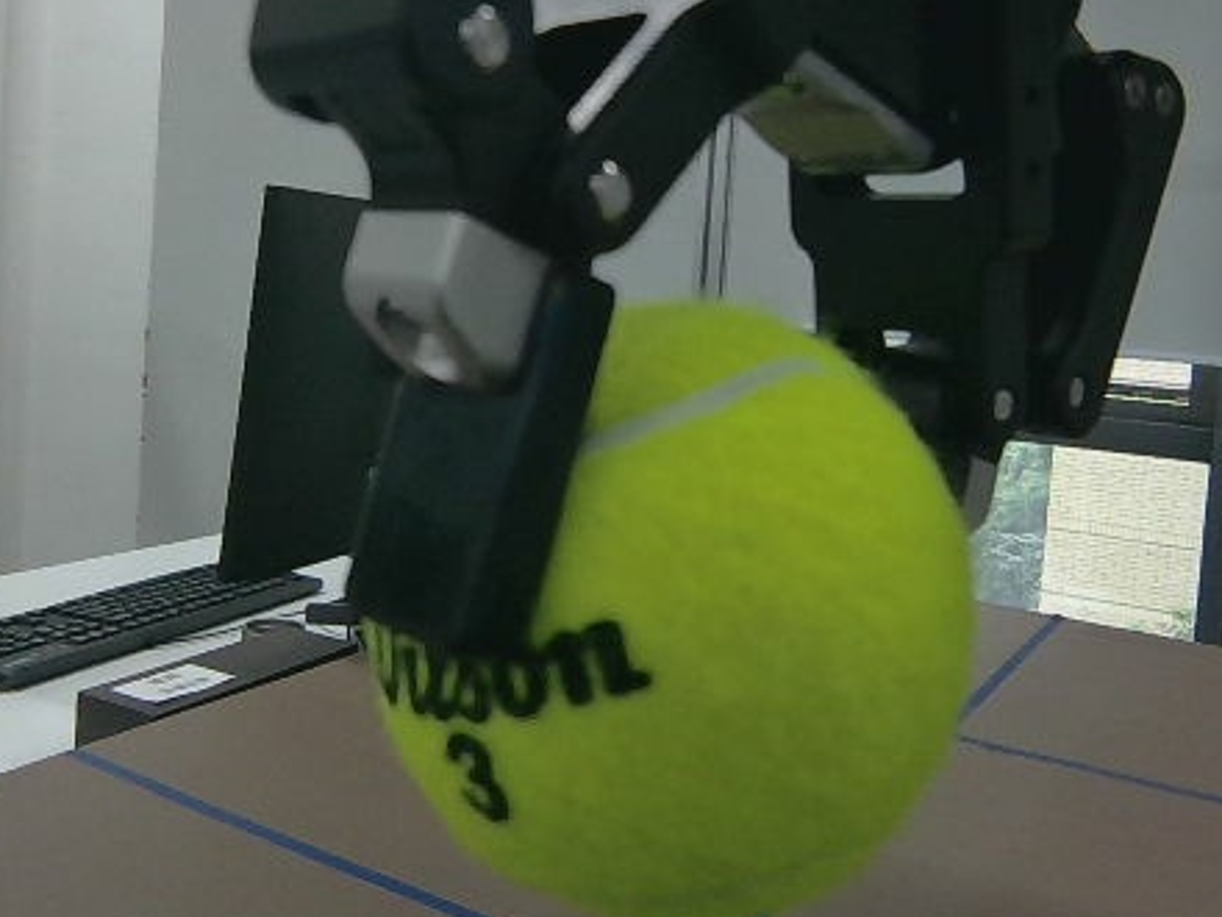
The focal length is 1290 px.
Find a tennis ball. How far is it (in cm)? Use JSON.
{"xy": [726, 709], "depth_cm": 13.2}
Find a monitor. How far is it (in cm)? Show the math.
Position in the image: (317, 387)
Endpoints: (296, 569), (342, 199)
Size in pixels = √((342 - 296)² + (569 - 199)²) = 373 px
Real size ≈ 31.6 cm
Distance = focal length · real size / size in pixels = 1290 · 31.6 / 373 = 109.3 cm
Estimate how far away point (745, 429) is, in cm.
13.7
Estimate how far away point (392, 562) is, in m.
0.135
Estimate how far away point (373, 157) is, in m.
0.122
